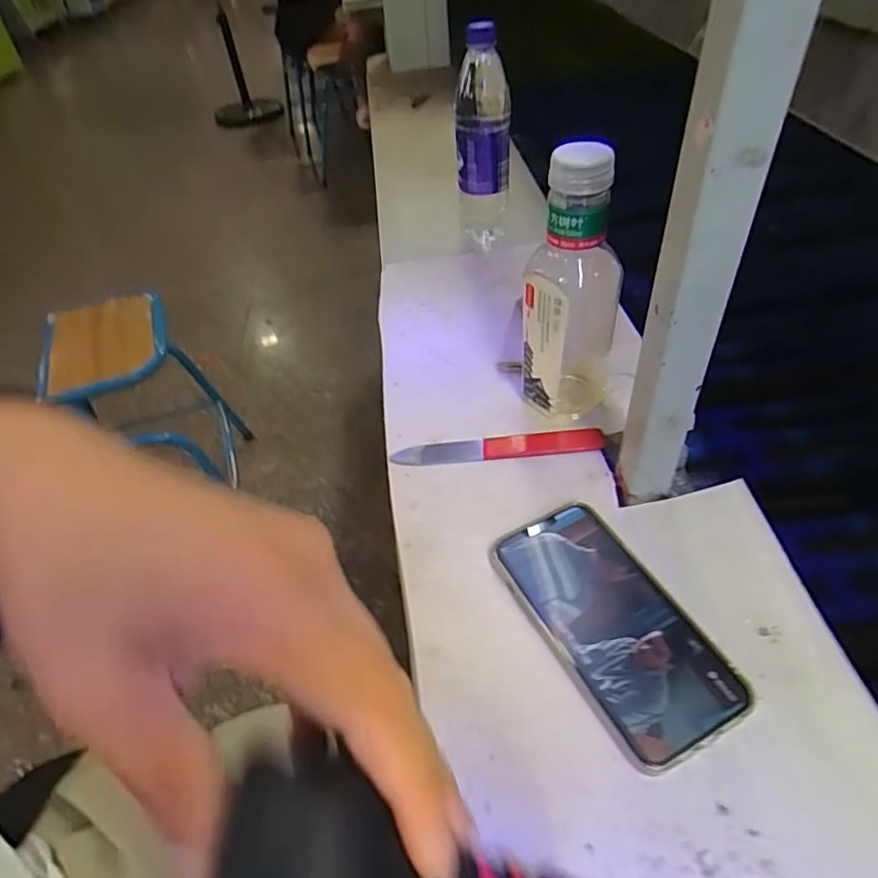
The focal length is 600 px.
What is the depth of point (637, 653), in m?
0.358
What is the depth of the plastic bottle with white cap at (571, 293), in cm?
44.9
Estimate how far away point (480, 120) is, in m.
0.668
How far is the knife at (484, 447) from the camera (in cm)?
47.8
